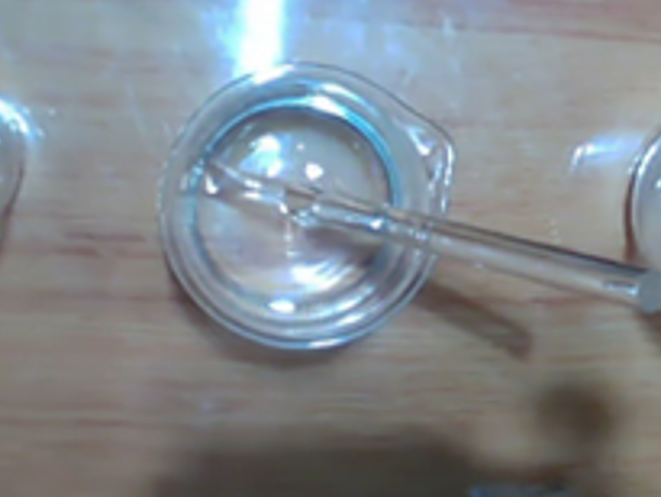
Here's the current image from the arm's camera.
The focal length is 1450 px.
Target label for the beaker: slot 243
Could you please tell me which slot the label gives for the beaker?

Slot 243

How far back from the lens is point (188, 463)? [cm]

51.0 cm

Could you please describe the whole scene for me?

A clear glass beaker is seen from above on a light wooden surface, with a transparent rod resting in it and sticking out over the rim to the right. Parts of other clear, rounded objects show at the left and right edges. Bright reflections and soft shadows fall across the wood.

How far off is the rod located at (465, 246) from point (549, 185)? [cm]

3.6 cm

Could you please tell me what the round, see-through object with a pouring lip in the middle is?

It is a clear beaker.

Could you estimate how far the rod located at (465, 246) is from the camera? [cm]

51.2 cm

